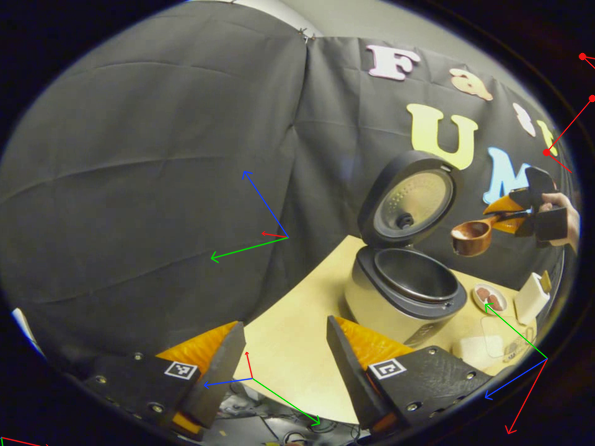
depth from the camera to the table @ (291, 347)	31.5 cm.
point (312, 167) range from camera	92.7 cm.
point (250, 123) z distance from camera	67.7 cm.
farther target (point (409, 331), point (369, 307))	Point (369, 307).
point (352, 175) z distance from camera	86.0 cm.
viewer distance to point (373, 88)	69.3 cm.
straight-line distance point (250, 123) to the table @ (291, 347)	82.8 cm.
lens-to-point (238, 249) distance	80.7 cm.
